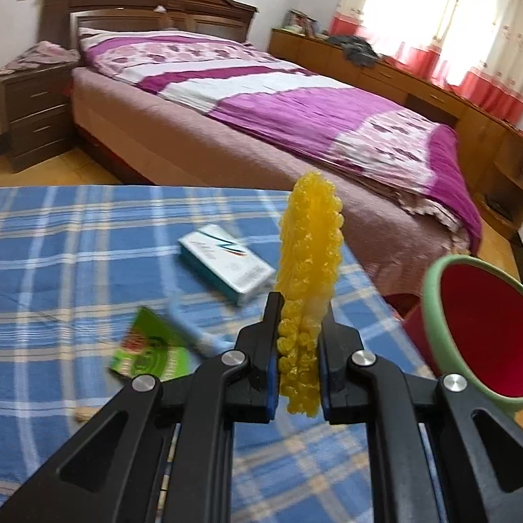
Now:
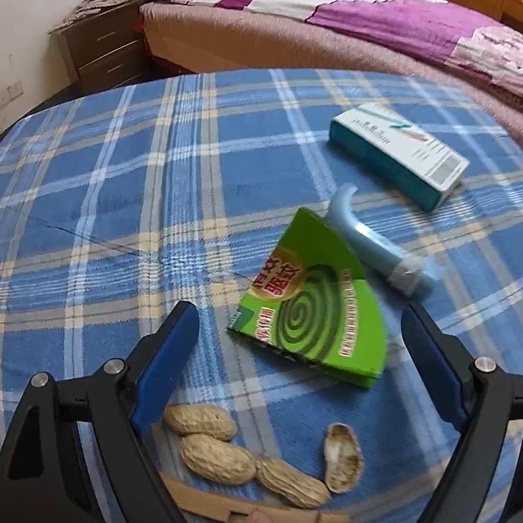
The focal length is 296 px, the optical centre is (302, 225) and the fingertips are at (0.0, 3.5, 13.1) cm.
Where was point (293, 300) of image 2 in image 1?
[141, 355]
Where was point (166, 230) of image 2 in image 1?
[75, 308]
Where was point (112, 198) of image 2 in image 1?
[41, 282]
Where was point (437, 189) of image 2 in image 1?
[237, 291]
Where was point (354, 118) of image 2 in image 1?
[194, 239]
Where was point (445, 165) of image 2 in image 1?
[251, 273]
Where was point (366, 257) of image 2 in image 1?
[183, 335]
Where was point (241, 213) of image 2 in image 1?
[117, 303]
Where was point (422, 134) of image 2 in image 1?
[241, 250]
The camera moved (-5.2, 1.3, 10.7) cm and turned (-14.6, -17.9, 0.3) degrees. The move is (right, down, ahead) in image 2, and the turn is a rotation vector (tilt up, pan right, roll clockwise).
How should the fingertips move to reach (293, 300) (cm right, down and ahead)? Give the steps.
In image 1: (141, 355)
Lens distortion: too large to triangulate
Depth ~ 12.6 cm
Right of the camera = (x - centre x) * depth / focal length = (293 - 302) * 12.6 / 296 = -0.4 cm
Down from the camera = (y - centre y) * depth / focal length = (300 - 225) * 12.6 / 296 = 3.2 cm
From the fingertips = (right, down, depth) - fingertips = (-0.4, 3.2, 12.6) - (0.0, 3.5, 13.1) = (-0.4, -0.3, -0.5) cm
If I closed now, would that point be between the fingertips? yes
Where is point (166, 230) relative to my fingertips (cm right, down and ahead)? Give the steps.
In image 1: (75, 308)
Lens distortion: too large to triangulate
Depth ~ 14.8 cm
Right of the camera ~ -7.4 cm
Down from the camera ~ 0.2 cm
From the fingertips = (right, down, depth) - fingertips = (-7.4, 0.2, 14.8) - (0.0, 3.5, 13.1) = (-7.4, -3.3, 1.7) cm
If I closed now, would that point be between the fingertips? no
